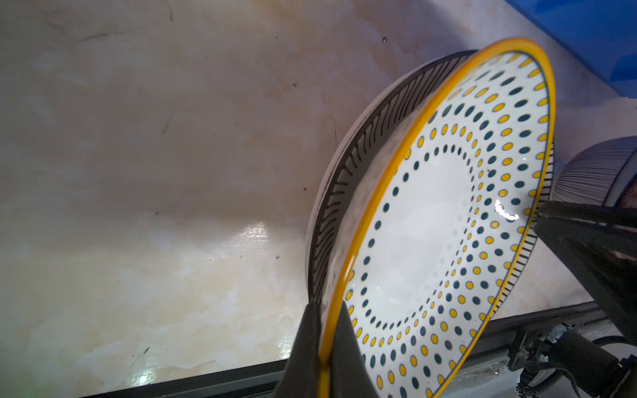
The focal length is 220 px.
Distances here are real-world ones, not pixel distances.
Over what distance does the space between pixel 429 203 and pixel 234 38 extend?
0.155 meters

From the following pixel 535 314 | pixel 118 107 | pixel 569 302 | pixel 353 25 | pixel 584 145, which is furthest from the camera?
pixel 569 302

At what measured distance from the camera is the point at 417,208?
0.159 m

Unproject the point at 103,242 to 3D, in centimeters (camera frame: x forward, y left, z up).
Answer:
(11.6, 11.4, -2.5)

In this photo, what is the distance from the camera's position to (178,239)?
129 millimetres

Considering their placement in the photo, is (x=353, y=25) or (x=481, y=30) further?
(x=481, y=30)

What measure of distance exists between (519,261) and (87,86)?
302 millimetres

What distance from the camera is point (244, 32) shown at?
115 mm

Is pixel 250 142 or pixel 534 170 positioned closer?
pixel 250 142

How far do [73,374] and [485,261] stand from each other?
300 mm

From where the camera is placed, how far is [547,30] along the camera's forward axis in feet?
0.606

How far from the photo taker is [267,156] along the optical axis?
135 millimetres

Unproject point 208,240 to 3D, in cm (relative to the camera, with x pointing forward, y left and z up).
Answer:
(13.5, 6.8, -2.8)

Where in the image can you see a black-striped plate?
(331, 213)

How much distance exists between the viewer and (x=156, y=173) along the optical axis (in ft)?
0.382

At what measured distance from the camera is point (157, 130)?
0.368 ft

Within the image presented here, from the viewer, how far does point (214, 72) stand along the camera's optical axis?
11.5 cm

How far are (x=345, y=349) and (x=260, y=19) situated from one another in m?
0.143
